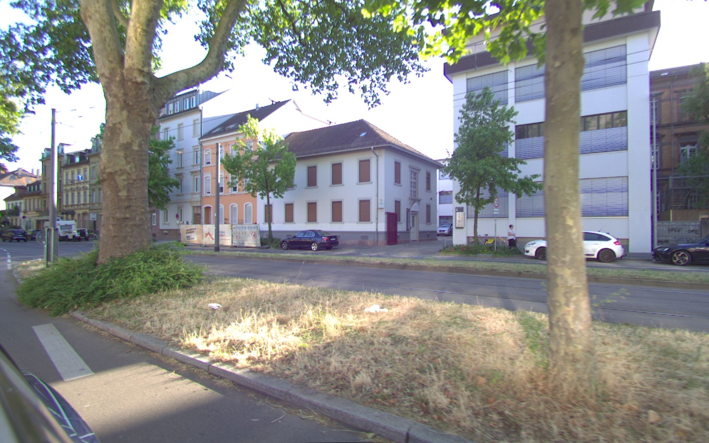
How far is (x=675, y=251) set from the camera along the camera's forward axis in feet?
51.6

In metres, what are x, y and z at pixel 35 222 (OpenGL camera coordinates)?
(-62.18, -0.32, -73.11)

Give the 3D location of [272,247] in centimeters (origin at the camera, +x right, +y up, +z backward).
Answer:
(-608, -207, -2926)

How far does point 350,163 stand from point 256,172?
26.2 ft

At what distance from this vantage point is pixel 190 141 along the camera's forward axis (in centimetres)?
4429

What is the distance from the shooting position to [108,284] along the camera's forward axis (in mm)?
6893

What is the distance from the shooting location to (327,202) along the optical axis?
32665mm

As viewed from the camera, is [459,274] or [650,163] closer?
[459,274]

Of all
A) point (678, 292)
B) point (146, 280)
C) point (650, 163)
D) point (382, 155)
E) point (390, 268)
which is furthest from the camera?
point (382, 155)

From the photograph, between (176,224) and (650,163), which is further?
(176,224)

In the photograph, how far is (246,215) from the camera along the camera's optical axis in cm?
3880

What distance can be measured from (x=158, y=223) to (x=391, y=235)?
110ft

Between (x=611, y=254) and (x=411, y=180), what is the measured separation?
62.8ft

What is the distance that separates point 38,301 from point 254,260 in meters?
11.3

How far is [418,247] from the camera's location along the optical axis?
2788 centimetres

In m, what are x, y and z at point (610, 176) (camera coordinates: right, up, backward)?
(15.23, 2.48, -21.50)

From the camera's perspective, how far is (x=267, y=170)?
30089 millimetres

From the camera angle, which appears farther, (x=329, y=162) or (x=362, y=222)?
(x=329, y=162)

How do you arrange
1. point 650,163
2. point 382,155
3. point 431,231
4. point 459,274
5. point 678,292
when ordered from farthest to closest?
point 431,231, point 382,155, point 650,163, point 459,274, point 678,292

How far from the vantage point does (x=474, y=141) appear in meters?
19.2

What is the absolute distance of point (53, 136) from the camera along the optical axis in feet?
50.4

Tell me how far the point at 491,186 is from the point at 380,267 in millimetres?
9989

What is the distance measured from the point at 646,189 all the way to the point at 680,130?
20.6m
